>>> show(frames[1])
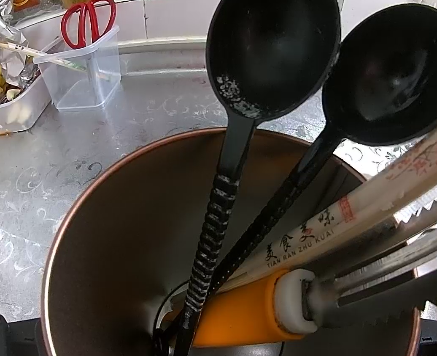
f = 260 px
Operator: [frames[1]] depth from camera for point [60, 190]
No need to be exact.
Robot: 22 cm
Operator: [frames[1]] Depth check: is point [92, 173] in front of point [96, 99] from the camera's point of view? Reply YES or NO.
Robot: YES
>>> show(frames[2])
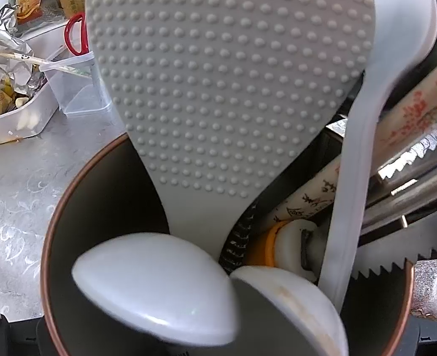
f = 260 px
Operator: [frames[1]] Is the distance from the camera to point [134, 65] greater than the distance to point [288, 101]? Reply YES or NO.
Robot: YES
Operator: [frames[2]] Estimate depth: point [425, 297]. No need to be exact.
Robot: 15 cm
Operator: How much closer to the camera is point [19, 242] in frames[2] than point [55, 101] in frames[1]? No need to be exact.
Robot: 10 cm
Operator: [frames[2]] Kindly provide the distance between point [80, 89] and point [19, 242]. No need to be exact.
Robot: 21 cm
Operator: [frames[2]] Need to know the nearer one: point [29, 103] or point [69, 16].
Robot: Point [29, 103]
